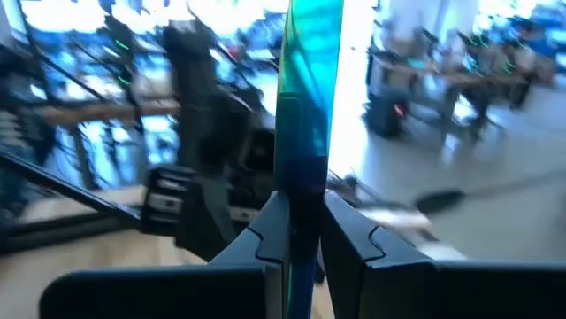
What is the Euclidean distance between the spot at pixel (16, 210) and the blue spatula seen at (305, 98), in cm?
78.9 centimetres

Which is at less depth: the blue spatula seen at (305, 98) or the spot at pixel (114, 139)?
The blue spatula seen at (305, 98)

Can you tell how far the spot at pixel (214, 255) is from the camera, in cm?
20.1 centimetres

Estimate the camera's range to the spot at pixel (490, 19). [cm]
377.8 centimetres

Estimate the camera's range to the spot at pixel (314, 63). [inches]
3.7 inches

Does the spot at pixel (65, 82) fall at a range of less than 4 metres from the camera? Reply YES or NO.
YES

